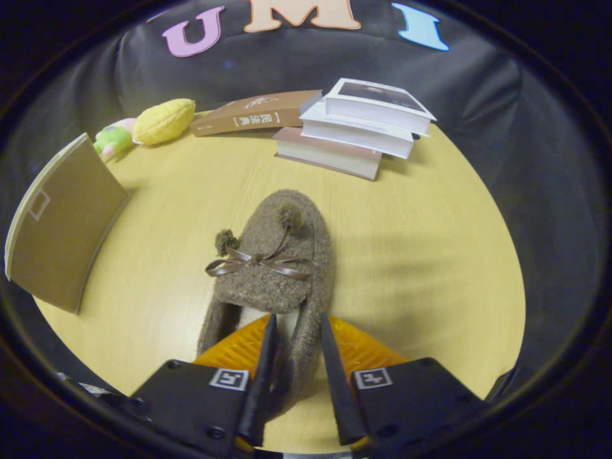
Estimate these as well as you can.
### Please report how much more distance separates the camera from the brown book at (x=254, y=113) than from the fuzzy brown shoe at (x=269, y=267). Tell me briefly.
It's 17.0 cm farther away.

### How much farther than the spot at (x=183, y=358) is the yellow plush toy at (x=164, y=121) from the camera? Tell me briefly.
The gap is 18.3 cm.

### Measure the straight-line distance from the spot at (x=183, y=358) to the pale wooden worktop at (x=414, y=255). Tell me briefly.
About 27.3 cm.

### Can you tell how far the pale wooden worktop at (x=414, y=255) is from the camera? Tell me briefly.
Around 20.3 cm.

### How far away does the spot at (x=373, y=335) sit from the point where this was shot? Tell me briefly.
About 16.0 cm.

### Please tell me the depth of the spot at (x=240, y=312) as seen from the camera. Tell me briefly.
15.4 cm or so.

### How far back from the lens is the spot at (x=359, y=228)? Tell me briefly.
Around 22.4 cm.

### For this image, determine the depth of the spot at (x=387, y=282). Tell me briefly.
Its depth is about 18.8 cm.

